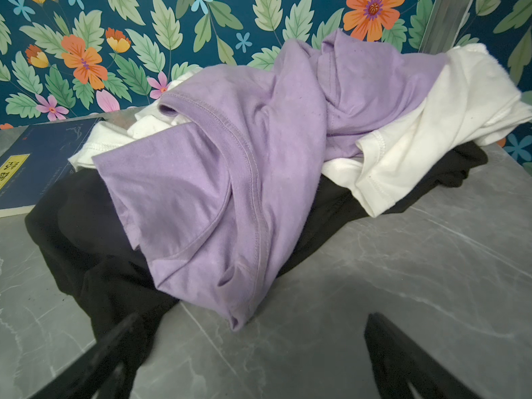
### Should a stitched panorama frame go on the left or right edge to reveal more space on the blue book's side of the gripper? Answer in JSON.
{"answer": "left"}

### To put the blue book at the image centre by sliding the object itself, should it move left or right? Answer in JSON.
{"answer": "right"}

